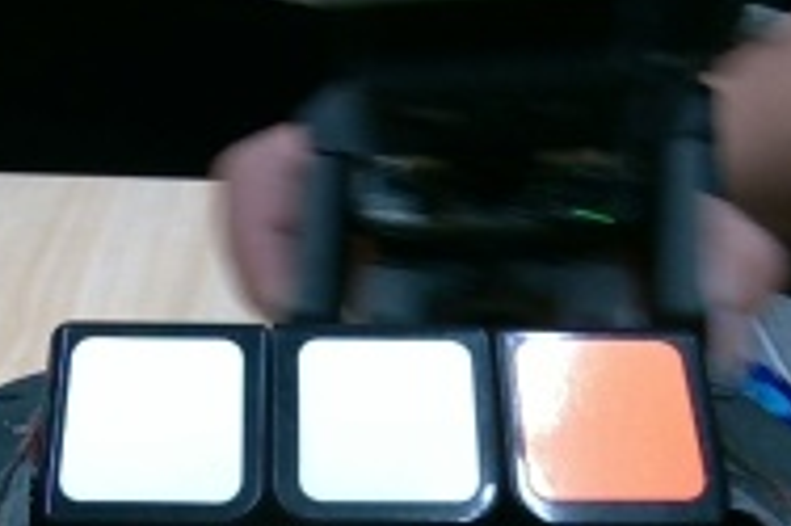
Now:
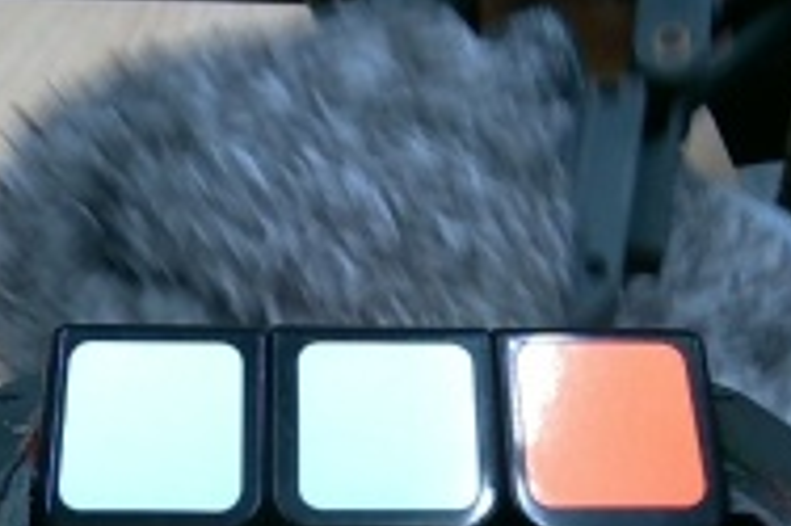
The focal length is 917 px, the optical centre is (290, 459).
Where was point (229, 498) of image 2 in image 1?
moved
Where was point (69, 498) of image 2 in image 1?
moved
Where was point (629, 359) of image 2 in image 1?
moved
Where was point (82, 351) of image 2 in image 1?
moved
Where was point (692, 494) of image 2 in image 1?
moved
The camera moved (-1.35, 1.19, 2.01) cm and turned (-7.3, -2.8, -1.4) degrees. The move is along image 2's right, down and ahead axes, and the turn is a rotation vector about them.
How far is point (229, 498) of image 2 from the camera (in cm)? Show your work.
Same point in image 1: it moved, so can't triangulate
Estimated depth: about 8.4 cm
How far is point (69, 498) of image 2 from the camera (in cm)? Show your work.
Same point in image 1: it moved, so can't triangulate
Estimated depth: about 8.4 cm
